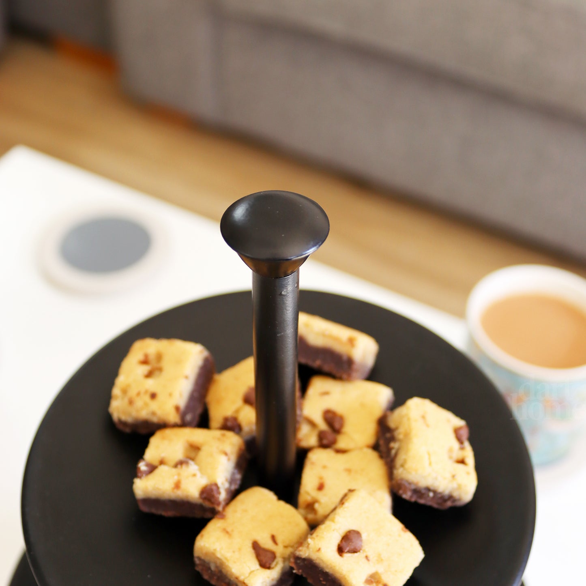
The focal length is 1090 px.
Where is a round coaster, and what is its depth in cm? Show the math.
Position in the image: (101, 250)
Edge pixels: (39, 258), (164, 241)
Size in pixels = √((164 - 39)² + (258 - 241)²) = 126 px
True size ≈ 9.1 cm
Depth = focal length · true size / size in pixels = 1090 · 9.1 / 126 = 78.7 cm
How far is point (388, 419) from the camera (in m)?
0.499
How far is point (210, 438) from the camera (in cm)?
48.4
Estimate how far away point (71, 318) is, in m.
0.741
